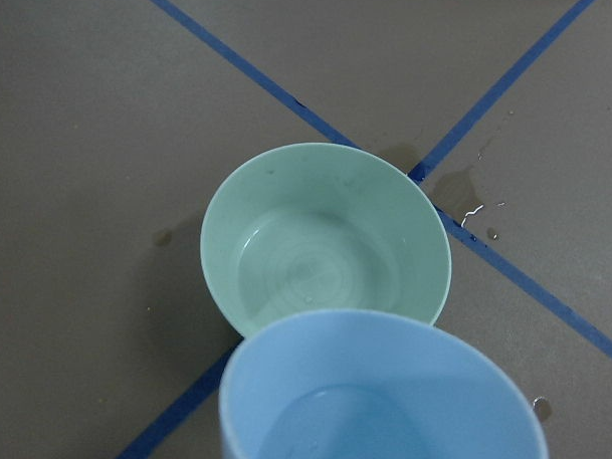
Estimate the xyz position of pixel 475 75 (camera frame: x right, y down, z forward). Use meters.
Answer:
(0.132, -0.119, 0.359)

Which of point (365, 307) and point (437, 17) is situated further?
point (437, 17)

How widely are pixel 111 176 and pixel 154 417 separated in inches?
5.51

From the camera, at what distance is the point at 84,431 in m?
0.210

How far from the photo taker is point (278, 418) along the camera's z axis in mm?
141

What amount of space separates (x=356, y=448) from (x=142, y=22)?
0.326m

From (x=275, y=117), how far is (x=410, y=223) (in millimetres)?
124

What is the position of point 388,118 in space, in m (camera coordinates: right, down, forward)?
(0.058, -0.078, 0.326)

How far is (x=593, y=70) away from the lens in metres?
0.381

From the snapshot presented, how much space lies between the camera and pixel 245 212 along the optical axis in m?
0.248

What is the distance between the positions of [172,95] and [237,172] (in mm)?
116

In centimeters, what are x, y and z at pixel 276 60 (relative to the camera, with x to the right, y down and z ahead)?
(-2.1, -12.3, 34.0)

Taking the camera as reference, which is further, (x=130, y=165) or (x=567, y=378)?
(x=130, y=165)

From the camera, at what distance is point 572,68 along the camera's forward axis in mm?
378

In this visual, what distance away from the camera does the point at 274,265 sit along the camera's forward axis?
0.836 ft

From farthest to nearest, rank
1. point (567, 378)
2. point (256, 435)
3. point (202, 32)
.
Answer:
point (202, 32) → point (567, 378) → point (256, 435)

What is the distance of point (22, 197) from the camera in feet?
0.858

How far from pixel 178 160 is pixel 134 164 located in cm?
2.6

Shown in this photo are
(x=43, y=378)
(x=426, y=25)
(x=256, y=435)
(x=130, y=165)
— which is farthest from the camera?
(x=426, y=25)

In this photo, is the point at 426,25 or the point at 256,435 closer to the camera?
the point at 256,435

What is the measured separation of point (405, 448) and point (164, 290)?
15.1 cm

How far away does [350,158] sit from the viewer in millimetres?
250

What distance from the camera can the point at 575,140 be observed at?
0.339 metres
